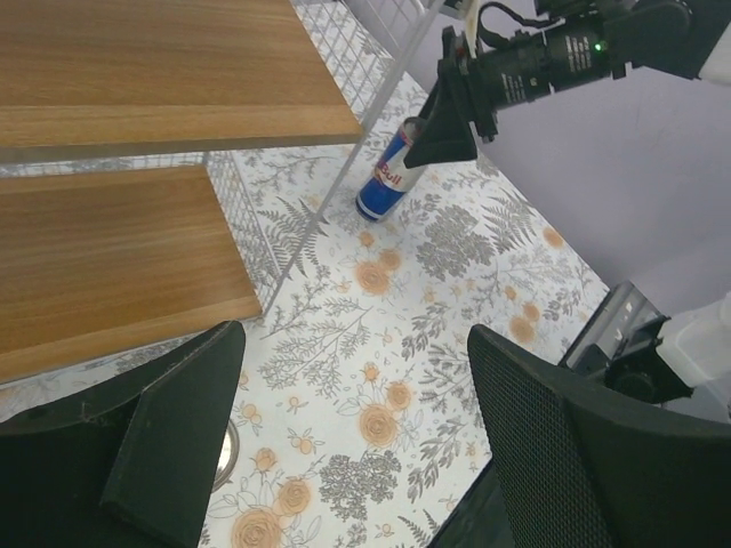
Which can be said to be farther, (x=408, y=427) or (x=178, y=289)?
(x=408, y=427)

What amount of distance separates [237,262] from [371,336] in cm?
16.4

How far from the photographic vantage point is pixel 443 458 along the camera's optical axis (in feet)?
1.495

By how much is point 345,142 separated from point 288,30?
0.085 metres

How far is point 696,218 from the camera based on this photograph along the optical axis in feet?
2.117

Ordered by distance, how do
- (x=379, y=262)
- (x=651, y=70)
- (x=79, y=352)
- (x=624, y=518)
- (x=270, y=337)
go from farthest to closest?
(x=651, y=70)
(x=379, y=262)
(x=270, y=337)
(x=79, y=352)
(x=624, y=518)

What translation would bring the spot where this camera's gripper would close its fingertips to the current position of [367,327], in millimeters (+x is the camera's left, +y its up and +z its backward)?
(-13, -36, -348)

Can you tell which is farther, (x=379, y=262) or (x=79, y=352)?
(x=379, y=262)

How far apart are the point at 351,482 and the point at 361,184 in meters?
0.372

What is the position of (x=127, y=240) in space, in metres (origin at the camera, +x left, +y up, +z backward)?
(0.216, 0.036, -0.420)

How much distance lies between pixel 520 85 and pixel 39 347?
460 mm

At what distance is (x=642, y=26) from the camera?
335 mm

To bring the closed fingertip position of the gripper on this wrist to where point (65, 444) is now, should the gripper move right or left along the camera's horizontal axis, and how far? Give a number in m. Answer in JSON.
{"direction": "left", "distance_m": 0.040}

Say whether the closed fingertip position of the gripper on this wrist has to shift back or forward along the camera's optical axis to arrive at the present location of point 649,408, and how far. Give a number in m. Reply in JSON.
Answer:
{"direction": "back", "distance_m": 0.070}

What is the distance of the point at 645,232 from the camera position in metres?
0.698

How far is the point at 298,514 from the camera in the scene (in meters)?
0.376

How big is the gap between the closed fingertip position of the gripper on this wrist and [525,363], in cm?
6.1

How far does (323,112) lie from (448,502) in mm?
378

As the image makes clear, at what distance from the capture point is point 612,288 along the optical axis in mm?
763

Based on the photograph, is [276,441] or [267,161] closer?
[276,441]

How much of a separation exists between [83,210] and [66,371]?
0.152 m

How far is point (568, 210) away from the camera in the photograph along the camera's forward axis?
2.502 ft

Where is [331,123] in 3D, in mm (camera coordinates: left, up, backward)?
(14, 85, -245)

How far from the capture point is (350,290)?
51.2cm

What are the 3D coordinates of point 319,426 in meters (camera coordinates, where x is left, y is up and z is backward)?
(0.035, -0.139, -0.420)

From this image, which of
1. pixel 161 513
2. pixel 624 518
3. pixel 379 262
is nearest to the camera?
pixel 624 518

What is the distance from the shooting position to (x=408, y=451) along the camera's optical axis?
0.444 metres
